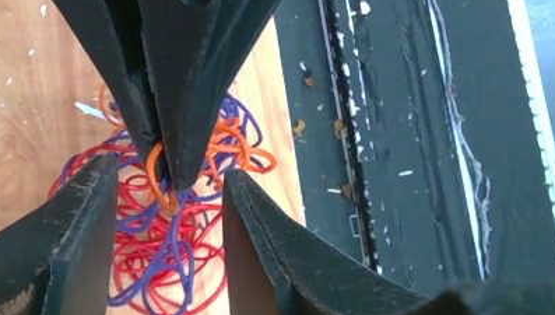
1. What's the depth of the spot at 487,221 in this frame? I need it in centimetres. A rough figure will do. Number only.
39
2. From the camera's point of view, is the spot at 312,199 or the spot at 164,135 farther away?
spot at 312,199
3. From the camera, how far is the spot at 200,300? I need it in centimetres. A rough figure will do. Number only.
34
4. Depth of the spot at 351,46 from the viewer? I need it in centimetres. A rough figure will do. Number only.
38
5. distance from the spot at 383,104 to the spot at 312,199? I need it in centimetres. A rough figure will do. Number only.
7
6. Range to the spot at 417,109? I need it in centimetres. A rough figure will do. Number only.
39
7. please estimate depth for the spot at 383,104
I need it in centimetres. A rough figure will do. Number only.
39
